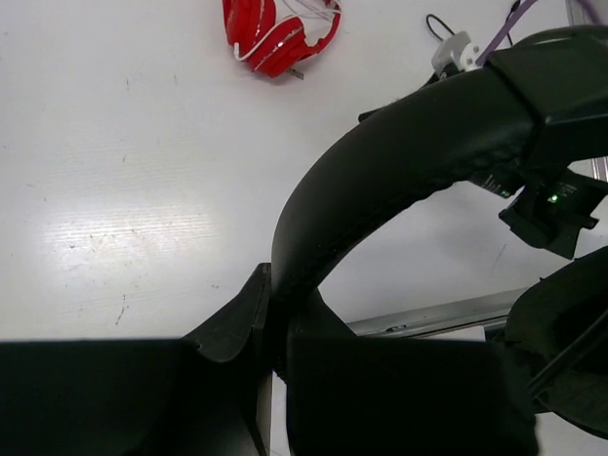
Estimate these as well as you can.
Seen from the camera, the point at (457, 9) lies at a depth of 66.6 centimetres.
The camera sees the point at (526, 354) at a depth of 16.8 centimetres.
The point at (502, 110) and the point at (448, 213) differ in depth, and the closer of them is the point at (502, 110).
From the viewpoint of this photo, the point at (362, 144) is 8.3 centimetres away.
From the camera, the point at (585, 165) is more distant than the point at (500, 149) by 64.5 centimetres.
